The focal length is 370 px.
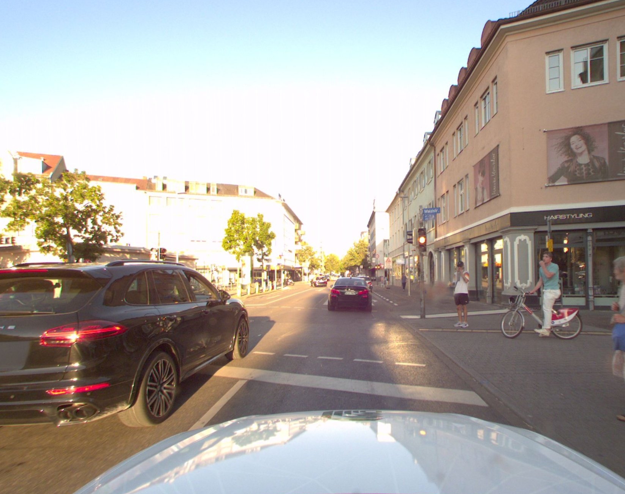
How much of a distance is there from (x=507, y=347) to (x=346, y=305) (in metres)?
9.20

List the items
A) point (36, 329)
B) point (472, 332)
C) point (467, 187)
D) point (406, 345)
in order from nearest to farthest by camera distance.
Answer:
point (36, 329), point (406, 345), point (472, 332), point (467, 187)

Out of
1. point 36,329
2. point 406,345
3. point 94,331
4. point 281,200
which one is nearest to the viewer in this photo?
point 36,329

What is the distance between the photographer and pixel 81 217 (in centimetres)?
2302

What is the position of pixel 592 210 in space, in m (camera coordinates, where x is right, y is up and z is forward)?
(10.19, 1.32, 12.58)

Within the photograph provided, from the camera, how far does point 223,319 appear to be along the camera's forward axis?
19.4ft

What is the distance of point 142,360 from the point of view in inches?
144

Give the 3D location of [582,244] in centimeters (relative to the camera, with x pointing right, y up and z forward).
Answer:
(1012, 12, 1292)

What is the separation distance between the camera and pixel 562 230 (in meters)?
13.3

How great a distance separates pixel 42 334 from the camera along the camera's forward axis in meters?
3.06

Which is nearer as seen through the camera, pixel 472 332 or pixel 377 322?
pixel 472 332

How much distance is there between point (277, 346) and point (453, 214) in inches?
682

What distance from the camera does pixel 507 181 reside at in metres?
14.3

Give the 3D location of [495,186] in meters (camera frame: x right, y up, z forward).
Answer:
(7.90, 2.54, 15.36)

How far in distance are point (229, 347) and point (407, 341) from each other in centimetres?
389

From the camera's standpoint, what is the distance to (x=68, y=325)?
10.2 ft

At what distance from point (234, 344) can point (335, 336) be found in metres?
3.20

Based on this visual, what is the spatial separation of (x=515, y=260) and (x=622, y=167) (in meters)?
4.75

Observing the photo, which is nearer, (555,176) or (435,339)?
(435,339)

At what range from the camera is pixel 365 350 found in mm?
6946

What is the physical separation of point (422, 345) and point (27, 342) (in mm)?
6230

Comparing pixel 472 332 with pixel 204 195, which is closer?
pixel 472 332

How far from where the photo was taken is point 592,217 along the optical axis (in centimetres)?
1256
